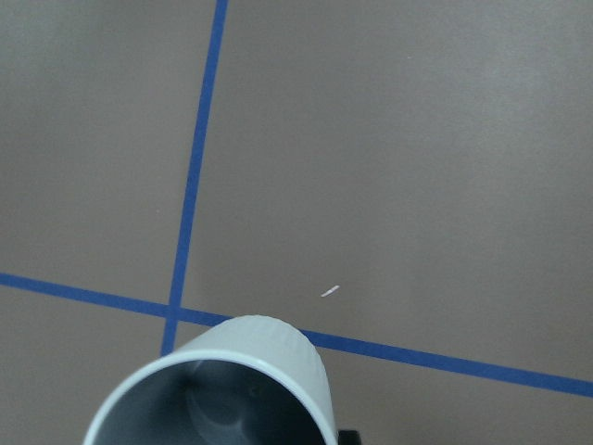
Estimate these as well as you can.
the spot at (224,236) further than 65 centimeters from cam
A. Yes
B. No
B

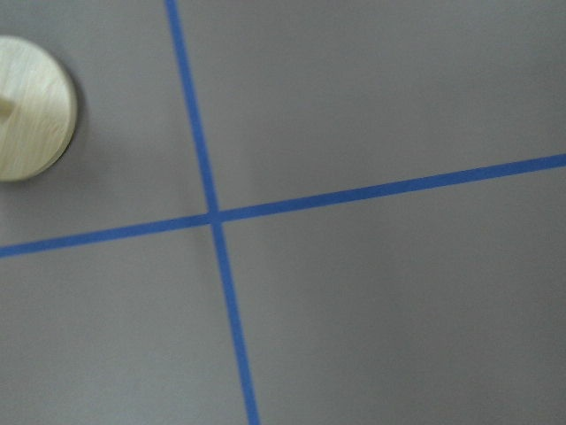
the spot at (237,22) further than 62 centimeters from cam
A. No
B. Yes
A

